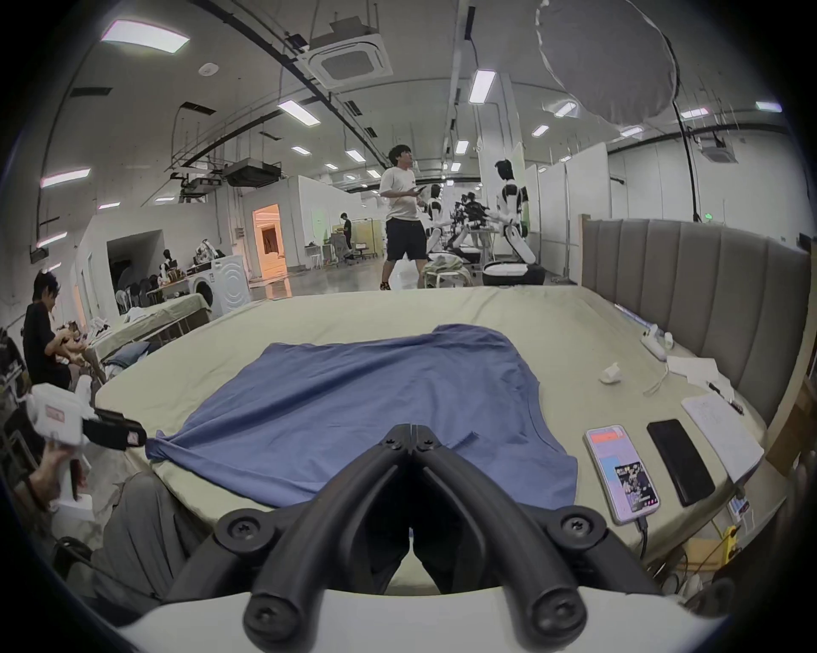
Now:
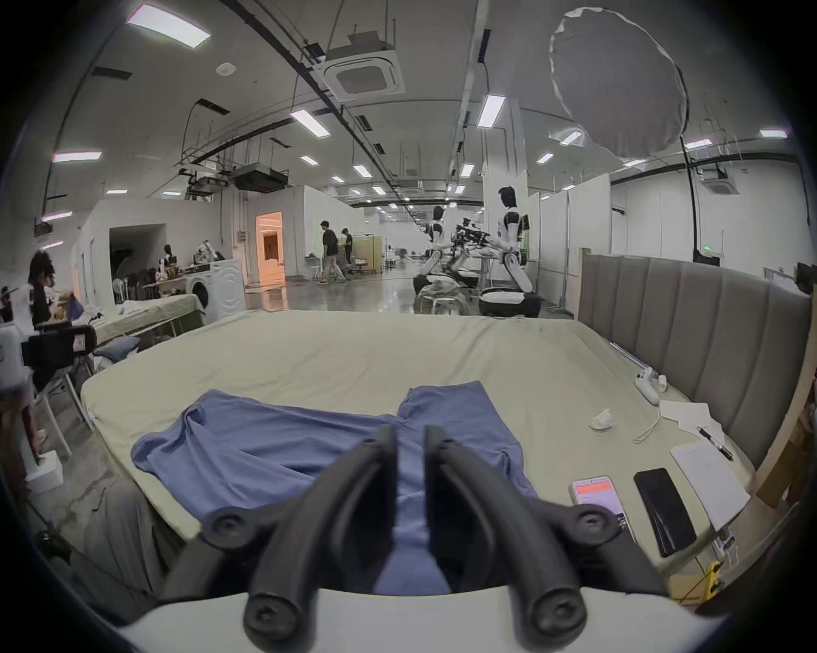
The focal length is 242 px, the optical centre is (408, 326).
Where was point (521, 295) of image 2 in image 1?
[524, 266]
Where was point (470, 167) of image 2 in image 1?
[465, 144]
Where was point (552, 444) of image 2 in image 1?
[564, 399]
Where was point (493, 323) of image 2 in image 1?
[498, 292]
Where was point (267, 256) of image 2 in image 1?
[267, 250]
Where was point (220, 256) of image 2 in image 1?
[220, 254]
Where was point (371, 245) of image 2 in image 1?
[371, 229]
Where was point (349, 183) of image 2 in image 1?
[343, 169]
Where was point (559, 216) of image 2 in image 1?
[558, 188]
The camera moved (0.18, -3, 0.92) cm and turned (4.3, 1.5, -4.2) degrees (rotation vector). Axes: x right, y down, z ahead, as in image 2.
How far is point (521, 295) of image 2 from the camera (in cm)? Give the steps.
Match in image 1: (524, 266)
Lens distortion: too large to triangulate
Depth by eye ~ 247.1 cm
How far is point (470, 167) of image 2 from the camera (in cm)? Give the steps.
Match in image 1: (465, 144)
Lens distortion: too large to triangulate
Depth by eye ~ 630.8 cm
